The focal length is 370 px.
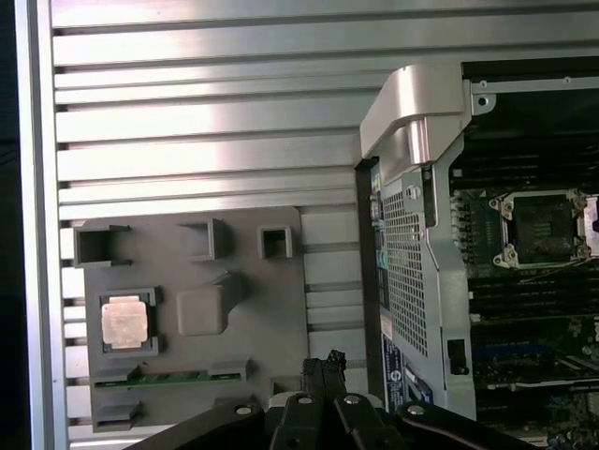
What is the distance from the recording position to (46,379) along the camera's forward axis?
0.372 metres

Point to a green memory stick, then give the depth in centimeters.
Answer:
(169,377), 35.4 centimeters

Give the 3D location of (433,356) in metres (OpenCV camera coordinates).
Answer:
(0.081, 0.076, 0.221)

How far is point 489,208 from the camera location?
361 millimetres

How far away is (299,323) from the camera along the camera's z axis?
14.57 inches

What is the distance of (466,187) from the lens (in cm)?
36.0

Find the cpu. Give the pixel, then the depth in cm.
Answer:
(124, 322), 35.1 cm

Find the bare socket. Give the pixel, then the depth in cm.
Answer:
[543, 228], 36.0 cm

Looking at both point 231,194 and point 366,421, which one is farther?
point 231,194

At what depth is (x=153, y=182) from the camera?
1.243 ft

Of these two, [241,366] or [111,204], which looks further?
[111,204]

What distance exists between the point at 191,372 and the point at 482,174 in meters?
0.344

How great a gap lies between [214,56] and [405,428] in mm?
380

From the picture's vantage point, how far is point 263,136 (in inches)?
15.01

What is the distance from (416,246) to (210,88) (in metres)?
0.269

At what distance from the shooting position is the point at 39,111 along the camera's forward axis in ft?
1.249

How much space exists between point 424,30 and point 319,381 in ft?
1.232

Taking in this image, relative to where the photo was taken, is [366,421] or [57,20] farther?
[57,20]

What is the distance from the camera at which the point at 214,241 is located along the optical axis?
33.7 centimetres

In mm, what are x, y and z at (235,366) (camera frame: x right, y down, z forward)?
(-60, 129, 351)
